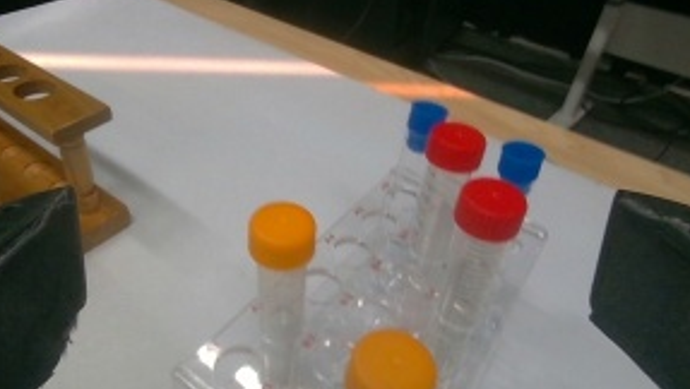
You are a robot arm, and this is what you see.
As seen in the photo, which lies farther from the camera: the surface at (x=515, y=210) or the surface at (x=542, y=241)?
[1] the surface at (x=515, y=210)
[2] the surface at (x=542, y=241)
[2] the surface at (x=542, y=241)

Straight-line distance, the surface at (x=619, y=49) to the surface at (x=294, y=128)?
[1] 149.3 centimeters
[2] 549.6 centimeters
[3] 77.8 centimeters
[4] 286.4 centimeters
[1] 149.3 centimeters

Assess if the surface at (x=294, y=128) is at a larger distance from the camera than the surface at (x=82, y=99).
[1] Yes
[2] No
[1] Yes

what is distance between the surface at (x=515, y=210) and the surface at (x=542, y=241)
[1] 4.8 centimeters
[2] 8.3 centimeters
[2] 8.3 centimeters

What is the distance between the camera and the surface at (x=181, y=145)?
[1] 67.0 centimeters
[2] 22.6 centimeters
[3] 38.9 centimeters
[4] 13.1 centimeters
[3] 38.9 centimeters

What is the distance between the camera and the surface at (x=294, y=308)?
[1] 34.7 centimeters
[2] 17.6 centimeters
[2] 17.6 centimeters

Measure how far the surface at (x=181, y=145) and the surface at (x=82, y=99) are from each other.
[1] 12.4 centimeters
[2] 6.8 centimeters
[1] 12.4 centimeters

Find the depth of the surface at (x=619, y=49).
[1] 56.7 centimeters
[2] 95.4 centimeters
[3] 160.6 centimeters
[3] 160.6 centimeters

